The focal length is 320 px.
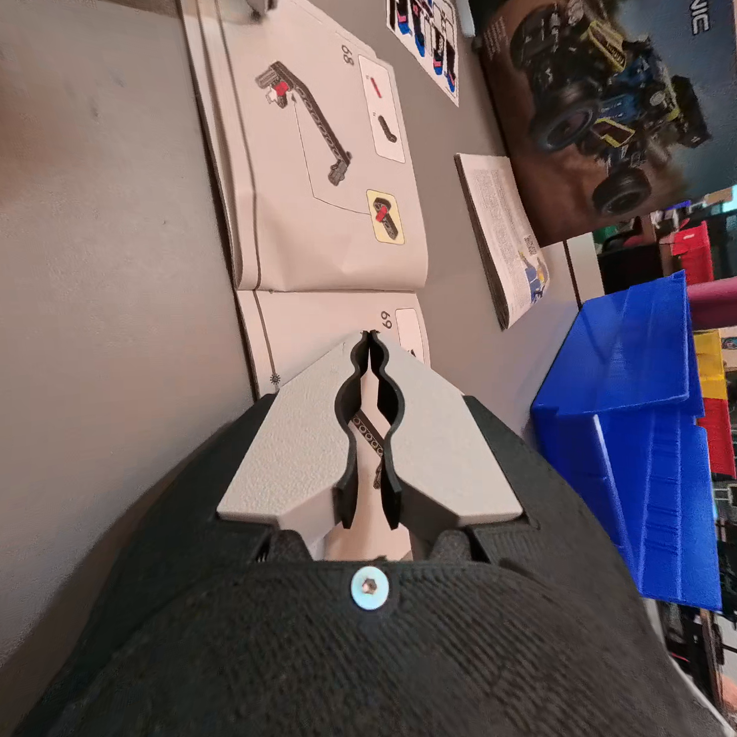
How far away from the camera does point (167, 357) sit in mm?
100

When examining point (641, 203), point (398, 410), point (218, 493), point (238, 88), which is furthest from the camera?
point (641, 203)

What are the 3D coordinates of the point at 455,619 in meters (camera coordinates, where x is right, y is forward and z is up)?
(0.013, 0.047, -0.036)

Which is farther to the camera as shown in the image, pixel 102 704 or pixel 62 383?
pixel 62 383

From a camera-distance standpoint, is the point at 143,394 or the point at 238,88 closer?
the point at 143,394

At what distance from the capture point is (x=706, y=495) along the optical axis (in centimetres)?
34.8

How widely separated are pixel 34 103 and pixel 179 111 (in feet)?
0.123

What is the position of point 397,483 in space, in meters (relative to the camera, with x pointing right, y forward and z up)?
(0.006, 0.071, -0.025)

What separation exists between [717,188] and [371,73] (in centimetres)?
26.3

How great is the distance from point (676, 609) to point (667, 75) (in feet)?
21.559

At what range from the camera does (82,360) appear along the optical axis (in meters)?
0.086

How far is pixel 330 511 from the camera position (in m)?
0.072

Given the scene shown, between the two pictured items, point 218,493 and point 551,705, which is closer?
point 551,705

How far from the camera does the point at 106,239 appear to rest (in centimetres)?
9.1

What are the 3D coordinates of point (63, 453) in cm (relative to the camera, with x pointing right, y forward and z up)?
(-7.7, 8.3, -2.2)

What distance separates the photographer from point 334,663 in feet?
0.141

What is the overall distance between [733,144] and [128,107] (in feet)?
1.164

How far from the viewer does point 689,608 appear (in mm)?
2208

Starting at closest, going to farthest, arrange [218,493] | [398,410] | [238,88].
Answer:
[218,493]
[398,410]
[238,88]

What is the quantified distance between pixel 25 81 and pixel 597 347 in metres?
0.402

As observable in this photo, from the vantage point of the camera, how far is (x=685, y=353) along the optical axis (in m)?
0.244

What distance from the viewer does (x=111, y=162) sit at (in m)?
0.093

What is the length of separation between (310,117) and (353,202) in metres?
0.038
